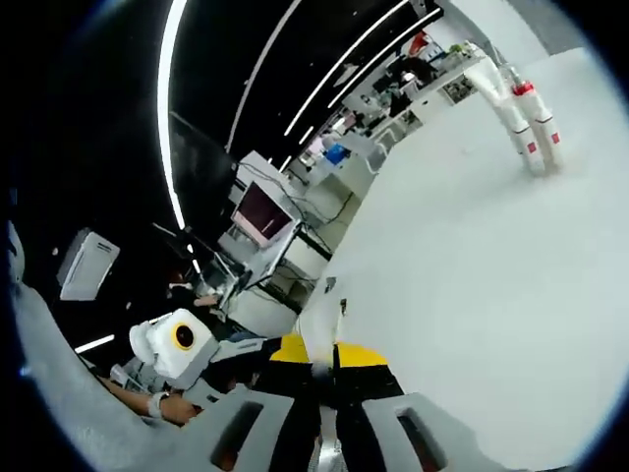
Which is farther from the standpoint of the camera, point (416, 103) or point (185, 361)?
point (416, 103)

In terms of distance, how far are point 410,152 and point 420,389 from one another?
2.632 ft

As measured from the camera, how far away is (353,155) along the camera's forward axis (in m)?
2.477

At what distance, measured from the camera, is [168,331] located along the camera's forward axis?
0.134 meters

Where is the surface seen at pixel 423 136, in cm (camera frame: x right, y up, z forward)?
(41.2, 47.7, 73.8)

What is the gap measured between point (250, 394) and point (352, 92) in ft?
20.391

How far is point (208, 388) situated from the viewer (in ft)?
0.440

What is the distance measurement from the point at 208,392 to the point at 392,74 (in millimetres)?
5409

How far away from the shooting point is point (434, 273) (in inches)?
10.87

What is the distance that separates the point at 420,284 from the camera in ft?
0.945

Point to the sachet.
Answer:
[319,329]

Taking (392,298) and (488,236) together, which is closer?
(488,236)

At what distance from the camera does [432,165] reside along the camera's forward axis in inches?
19.59

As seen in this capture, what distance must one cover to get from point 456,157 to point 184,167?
3.142 feet

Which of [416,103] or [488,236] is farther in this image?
[416,103]

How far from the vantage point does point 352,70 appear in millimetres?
4076

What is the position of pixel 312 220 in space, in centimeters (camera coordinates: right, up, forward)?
(-32.6, 53.6, 429.4)

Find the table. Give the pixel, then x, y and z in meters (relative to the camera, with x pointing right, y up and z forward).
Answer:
(461,285), at (0.171, -0.050, 0.223)

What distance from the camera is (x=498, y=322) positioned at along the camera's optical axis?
0.150 meters
